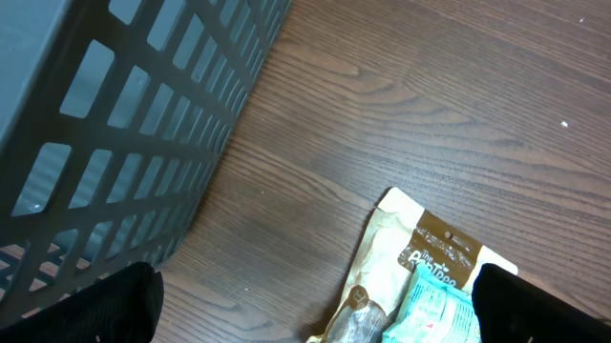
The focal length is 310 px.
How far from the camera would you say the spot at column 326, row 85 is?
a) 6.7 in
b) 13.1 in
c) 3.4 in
b
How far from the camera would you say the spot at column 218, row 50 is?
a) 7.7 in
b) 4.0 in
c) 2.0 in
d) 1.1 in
a
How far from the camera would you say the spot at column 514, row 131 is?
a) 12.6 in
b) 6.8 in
a
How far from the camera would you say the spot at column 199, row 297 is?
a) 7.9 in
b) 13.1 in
b
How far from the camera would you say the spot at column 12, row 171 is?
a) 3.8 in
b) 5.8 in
a
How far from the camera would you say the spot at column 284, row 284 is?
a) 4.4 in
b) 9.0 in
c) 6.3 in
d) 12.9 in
d
